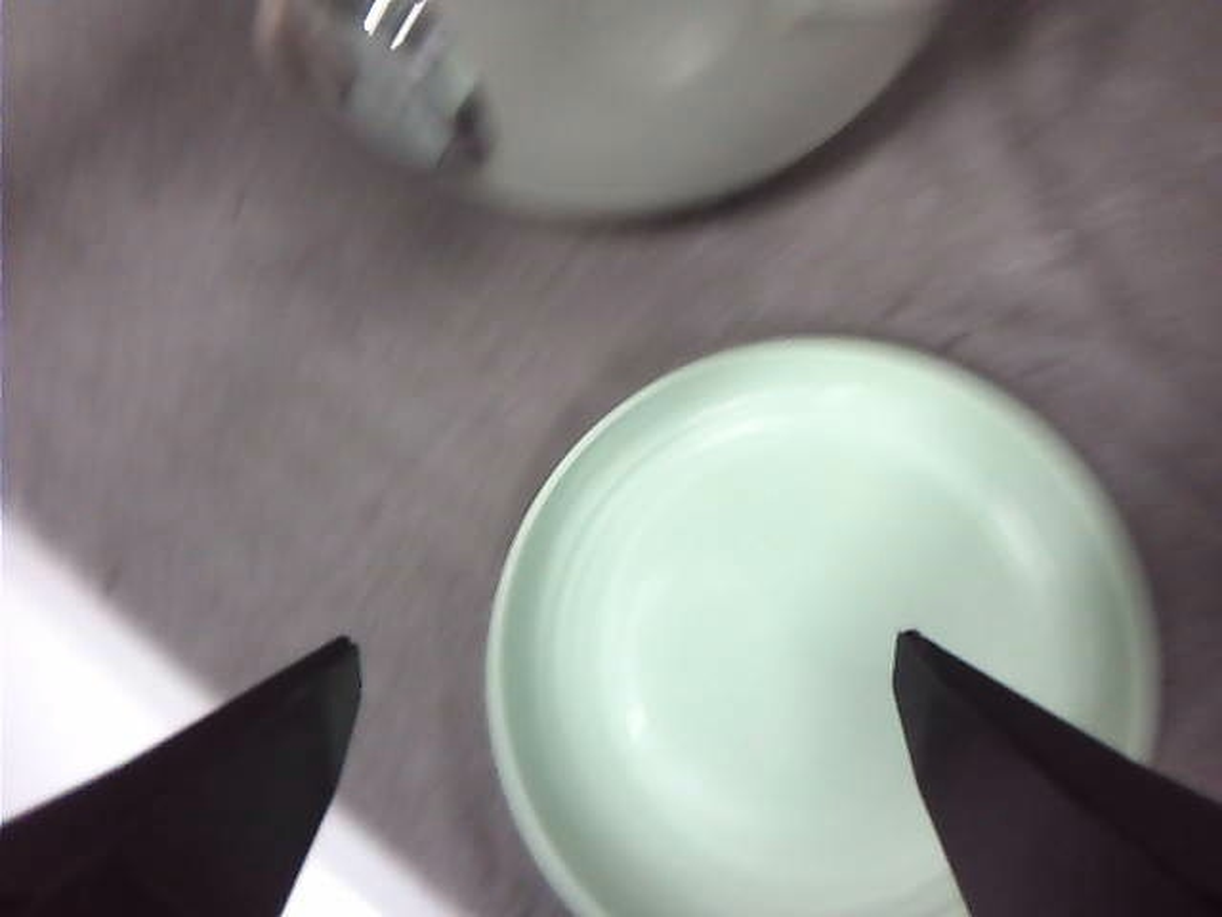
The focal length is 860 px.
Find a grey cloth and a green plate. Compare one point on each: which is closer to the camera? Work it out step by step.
Grey cloth: pixel (302, 373), depth ~ 34.7 cm
Green plate: pixel (795, 501), depth ~ 29.7 cm
Compare the depths: 29.7 < 34.7
Closer to the camera: green plate
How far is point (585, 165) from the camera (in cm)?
28.1
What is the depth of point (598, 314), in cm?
33.4
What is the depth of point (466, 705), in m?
0.30
